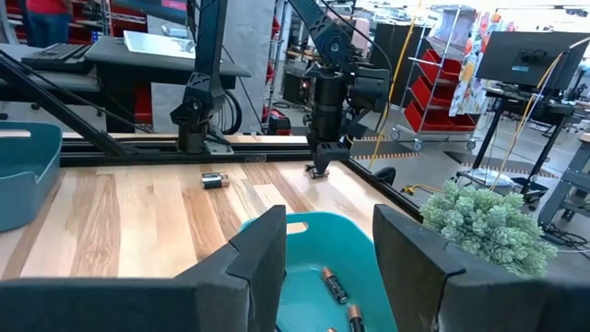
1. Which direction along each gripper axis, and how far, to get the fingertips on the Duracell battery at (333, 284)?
right: 1.2 in, down: 8.1 in, forward: 7.7 in
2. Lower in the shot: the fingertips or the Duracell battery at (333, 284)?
the Duracell battery at (333, 284)
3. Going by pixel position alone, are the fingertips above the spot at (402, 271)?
yes
